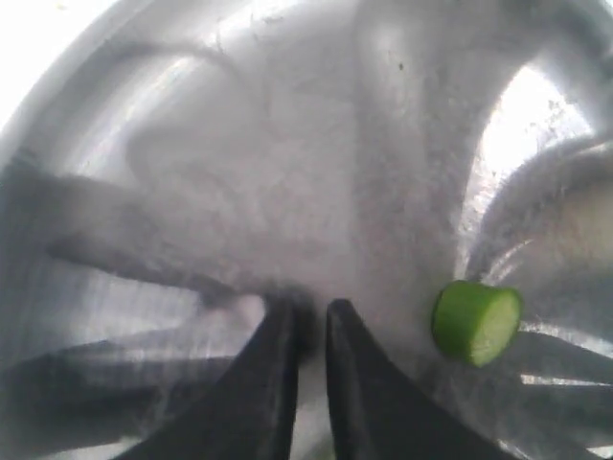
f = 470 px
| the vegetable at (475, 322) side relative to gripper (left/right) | Right. |
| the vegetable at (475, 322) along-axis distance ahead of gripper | 1.0 centimeters. |
